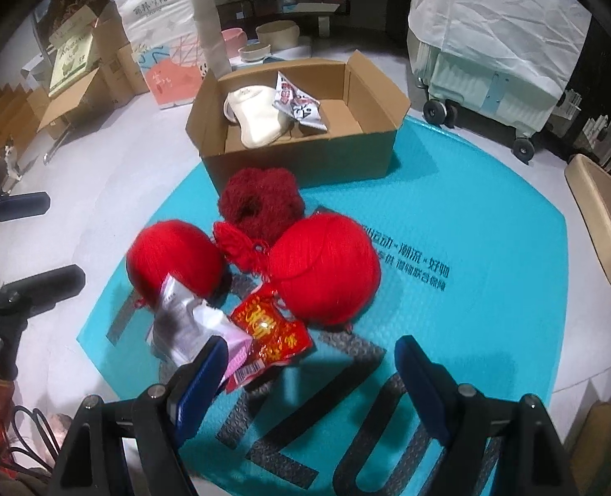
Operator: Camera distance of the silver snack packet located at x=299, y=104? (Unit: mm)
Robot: 371 mm
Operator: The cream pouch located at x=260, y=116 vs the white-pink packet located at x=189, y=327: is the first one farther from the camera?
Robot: yes
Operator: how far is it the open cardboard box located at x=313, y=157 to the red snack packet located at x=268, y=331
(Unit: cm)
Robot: 19.8 cm
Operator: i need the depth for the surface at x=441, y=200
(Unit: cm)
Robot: 32.1 cm
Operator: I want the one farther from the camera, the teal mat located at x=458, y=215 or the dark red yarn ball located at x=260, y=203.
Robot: the teal mat
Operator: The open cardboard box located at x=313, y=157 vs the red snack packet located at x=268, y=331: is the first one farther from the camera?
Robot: yes
